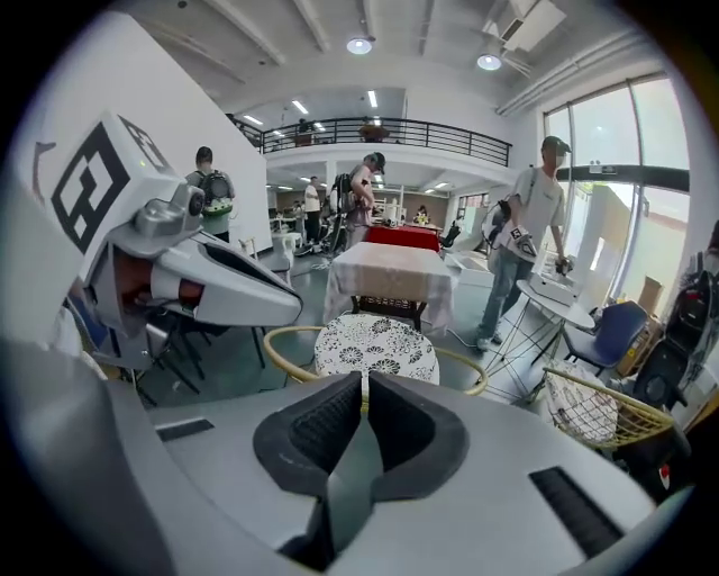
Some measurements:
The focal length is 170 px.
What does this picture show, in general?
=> It is a fisheye view past gripper jaws into a bright, high-ceilinged room with cloth-covered tables, chairs, large windows, an upper balcony and several people, some wearing backpacks and handling equipment.
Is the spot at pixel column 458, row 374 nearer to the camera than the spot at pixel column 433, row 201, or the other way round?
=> The spot at pixel column 458, row 374.
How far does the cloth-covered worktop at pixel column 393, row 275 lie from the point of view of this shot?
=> Roughly 81.9 cm.
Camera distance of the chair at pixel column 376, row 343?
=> Roughly 62.8 cm.
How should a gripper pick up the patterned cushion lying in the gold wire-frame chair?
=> Pinch a fold or edge of its soft fabric and lift it slowly so it doesn't catch on the wire frame.
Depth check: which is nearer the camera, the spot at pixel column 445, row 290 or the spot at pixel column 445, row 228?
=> The spot at pixel column 445, row 290.
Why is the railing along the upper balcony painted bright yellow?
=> The balcony railing isn't yellow; it is dark, close to black.
